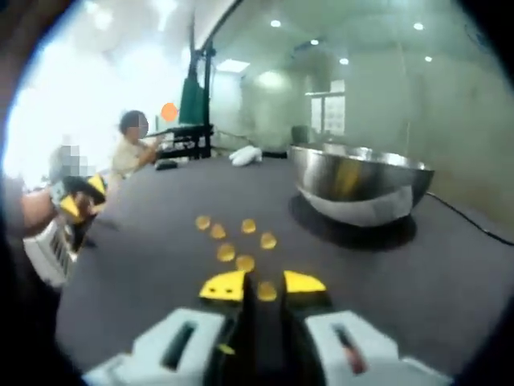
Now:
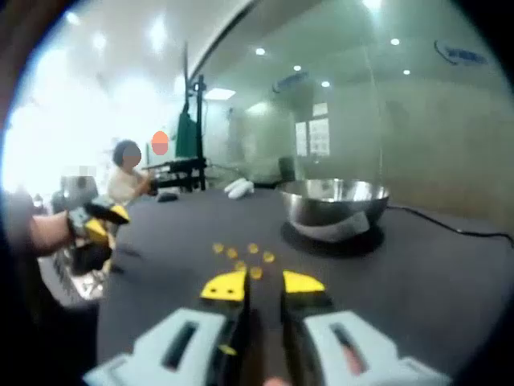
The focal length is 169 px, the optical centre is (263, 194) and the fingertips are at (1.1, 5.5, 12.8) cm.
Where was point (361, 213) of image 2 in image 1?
[406, 188]
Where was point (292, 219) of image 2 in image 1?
[308, 190]
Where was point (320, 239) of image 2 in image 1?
[344, 220]
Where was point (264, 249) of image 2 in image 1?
[263, 230]
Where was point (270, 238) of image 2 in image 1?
[274, 215]
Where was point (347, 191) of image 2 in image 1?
[379, 160]
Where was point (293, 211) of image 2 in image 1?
[309, 179]
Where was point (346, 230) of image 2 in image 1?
[382, 211]
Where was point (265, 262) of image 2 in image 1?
[263, 247]
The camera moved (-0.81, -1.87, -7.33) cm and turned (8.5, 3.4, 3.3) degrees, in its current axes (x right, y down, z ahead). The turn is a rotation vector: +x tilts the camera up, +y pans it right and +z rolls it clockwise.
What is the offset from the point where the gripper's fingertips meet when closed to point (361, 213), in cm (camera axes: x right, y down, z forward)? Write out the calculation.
In image 1: (406, 188)
Lens distortion: too large to triangulate
Depth ~ 18.5 cm
Right of the camera ~ 12.3 cm
Down from the camera ~ 2.4 cm
From the fingertips = (right, down, depth) - fingertips = (12.3, 2.4, 18.5) - (1.1, 5.5, 12.8) = (11.2, -3.1, 5.7) cm
Between the fingers? no
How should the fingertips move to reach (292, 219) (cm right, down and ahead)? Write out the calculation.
In image 1: (308, 190)
Lens distortion: small
Corrected for the turn = (308, 190) rotated by (-8.5, -3.4, -3.3) degrees = (298, 213)
Disparity in x = 298 - 292 = 6 px, too small to triangulate
Depth ~ 25.4 cm
Right of the camera = (x - centre x) * depth / focal length = (292 - 263) * 25.4 / 169 = 4.4 cm
Down from the camera = (y - centre y) * depth / focal length = (219 - 194) * 25.4 / 169 = 3.8 cm
From the fingertips = (right, down, depth) - fingertips = (4.4, 3.8, 25.4) - (1.1, 5.5, 12.8) = (3.3, -1.7, 12.6) cm
Between the fingers? no
